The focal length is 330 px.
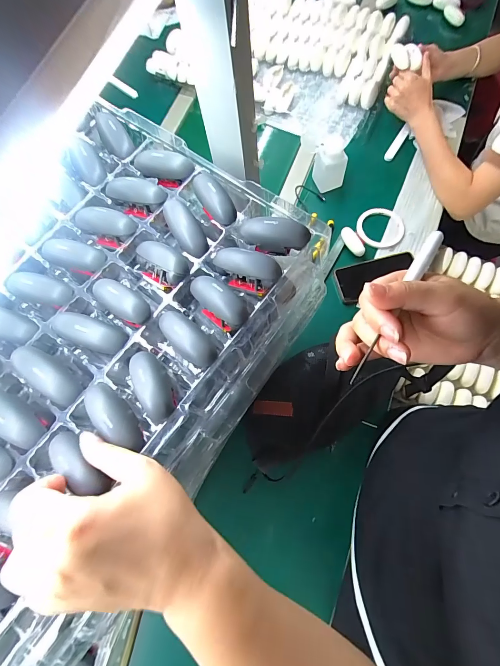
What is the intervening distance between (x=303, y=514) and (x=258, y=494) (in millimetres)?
81

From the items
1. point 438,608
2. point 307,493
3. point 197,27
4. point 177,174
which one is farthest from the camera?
point 307,493

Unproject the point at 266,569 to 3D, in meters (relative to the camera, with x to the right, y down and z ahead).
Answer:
(0.025, 0.367, 0.505)

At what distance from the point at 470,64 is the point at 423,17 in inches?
8.93

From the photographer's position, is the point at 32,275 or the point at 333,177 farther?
the point at 333,177

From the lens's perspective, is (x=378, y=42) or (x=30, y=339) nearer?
(x=30, y=339)

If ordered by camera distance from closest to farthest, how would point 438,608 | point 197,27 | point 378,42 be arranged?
point 438,608 < point 197,27 < point 378,42

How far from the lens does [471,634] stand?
7.10 inches

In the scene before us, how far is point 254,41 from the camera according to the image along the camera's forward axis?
83.2cm

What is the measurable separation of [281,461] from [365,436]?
0.182 metres

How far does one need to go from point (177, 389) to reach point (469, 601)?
24.5 centimetres

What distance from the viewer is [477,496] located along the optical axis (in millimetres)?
212

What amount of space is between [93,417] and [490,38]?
1.083m

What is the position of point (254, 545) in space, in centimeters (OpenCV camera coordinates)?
(0.6, 34.1, 52.1)

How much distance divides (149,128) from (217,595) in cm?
40.9

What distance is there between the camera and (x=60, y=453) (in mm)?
246

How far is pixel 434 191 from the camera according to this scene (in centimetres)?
70.9

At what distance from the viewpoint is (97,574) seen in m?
0.181

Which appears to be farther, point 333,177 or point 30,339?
point 333,177

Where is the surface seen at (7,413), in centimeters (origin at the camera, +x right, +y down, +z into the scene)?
(-19.2, 6.4, 25.8)

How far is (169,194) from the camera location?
32.4 cm

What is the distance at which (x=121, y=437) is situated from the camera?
0.247 metres

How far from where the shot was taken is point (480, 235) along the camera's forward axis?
84.3 centimetres
